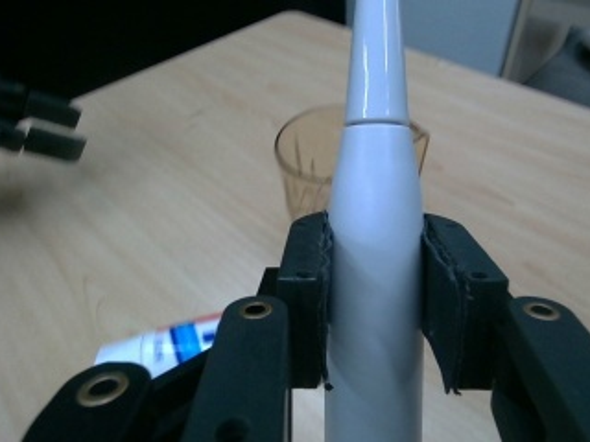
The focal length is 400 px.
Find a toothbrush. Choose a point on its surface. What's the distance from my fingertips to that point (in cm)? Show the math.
Where the fingertips would meet: pixel (370, 244), depth: about 11.2 cm
Toothbrush: pixel (375, 209), depth: about 9.2 cm
Ahead = object depth - fingertip depth = 9.2 - 11.2 = -2.0 cm
Right of the fingertips: about 0.0 cm
Down from the fingertips: about -0.9 cm
Total distance = sqrt(ahead^2 + right^2 + down^2) = sqrt((-2.0)^2 + 0.0^2 + (-0.9)^2) = 2.2 cm
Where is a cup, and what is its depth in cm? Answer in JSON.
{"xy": [310, 133], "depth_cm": 27.0}
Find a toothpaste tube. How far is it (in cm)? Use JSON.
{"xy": [165, 347], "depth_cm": 22.5}
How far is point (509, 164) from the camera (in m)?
0.376
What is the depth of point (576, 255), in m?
0.301
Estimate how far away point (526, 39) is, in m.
1.408
